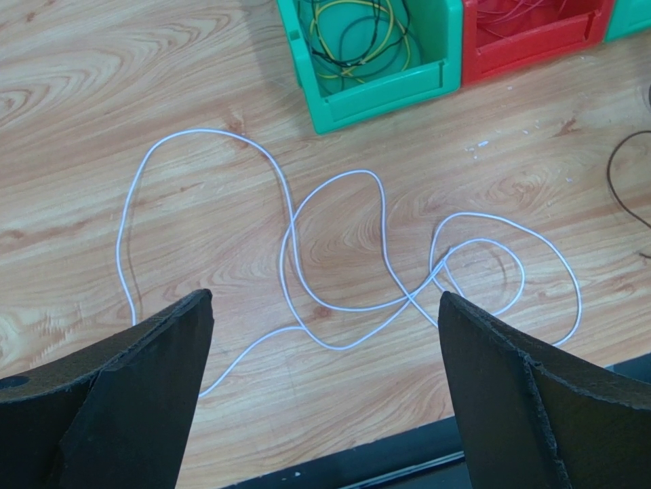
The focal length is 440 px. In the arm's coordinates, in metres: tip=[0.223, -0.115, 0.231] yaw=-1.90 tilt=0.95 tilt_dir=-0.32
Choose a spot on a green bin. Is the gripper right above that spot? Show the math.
Green bin: at (413, 73)
Spot straight below the gripper: (330, 291)
Error right in the picture ≈ 0.061 m
Error up in the picture ≈ 0.166 m
Picture right, in the arm's axes = (cos(yaw), sin(yaw)) = (cos(-1.90), sin(-1.90)) = (-0.323, -0.946)
Picture up, in the arm's axes = (-sin(yaw), cos(yaw)) = (0.946, -0.323)
Move = error right × picture right + error up × picture up = 0.061 × (-0.323, -0.946) + 0.166 × (0.946, -0.323) = (0.137, -0.111) m
New position = tip + move = (0.223, -0.115) + (0.137, -0.111) = (0.360, -0.226) m
Length of the move = √(0.137² + (-0.111)²) = 0.176 m
Lined up (within 0.02 m)? 0.176 ≥ 0.02, so no
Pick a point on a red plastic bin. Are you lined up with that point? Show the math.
Red plastic bin: at (548, 32)
Spot straight below the gripper: (330, 291)
Error right in the picture ≈ 0.166 m
Error up in the picture ≈ 0.200 m
Picture right, in the arm's axes = (cos(yaw), sin(yaw)) = (cos(-1.90), sin(-1.90)) = (-0.323, -0.946)
Picture up, in the arm's axes = (-sin(yaw), cos(yaw)) = (0.946, -0.323)
Move = error right × picture right + error up × picture up = 0.166 × (-0.323, -0.946) + 0.200 × (0.946, -0.323) = (0.136, -0.222) m
New position = tip + move = (0.223, -0.115) + (0.136, -0.222) = (0.359, -0.337) m
Length of the move = √(0.136² + (-0.222)²) = 0.260 m
Lined up (within 0.02 m)? 0.260 ≥ 0.02, so no
